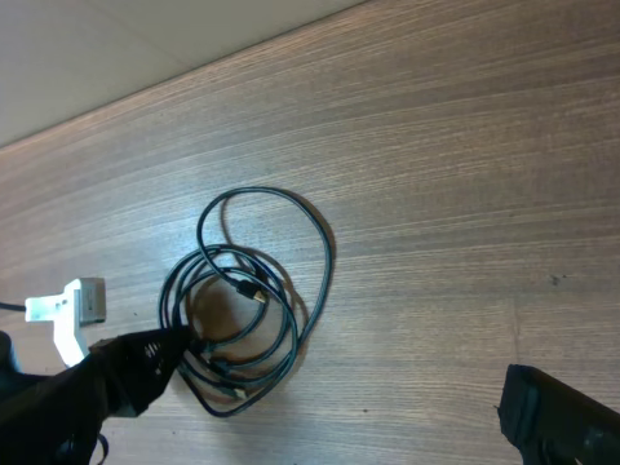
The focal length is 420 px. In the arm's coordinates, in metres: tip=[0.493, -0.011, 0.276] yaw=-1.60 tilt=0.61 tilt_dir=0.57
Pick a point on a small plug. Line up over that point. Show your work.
Small plug: at (249, 288)
Going straight down, the gripper lands at: (434, 293)
Offset right in the picture ≈ -0.181 m
Offset up in the picture ≈ -0.001 m
Picture right, in the arm's axes = (cos(yaw), sin(yaw)) = (cos(-1.60), sin(-1.60)) = (-0.029, -1.000)
Picture up, in the arm's axes = (-sin(yaw), cos(yaw)) = (1.000, -0.029)
Move = offset right × picture right + offset up × picture up = -0.181 × (-0.029, -1.000) + (-0.001) × (1.000, -0.029) = (0.004, 0.181) m
New position = tip + move = (0.493, -0.011) + (0.004, 0.181) = (0.497, 0.170) m
Length of the move = √(0.004² + 0.181²) = 0.181 m
Already lined up (within 0.02 m)? 0.181 ≥ 0.02, so no
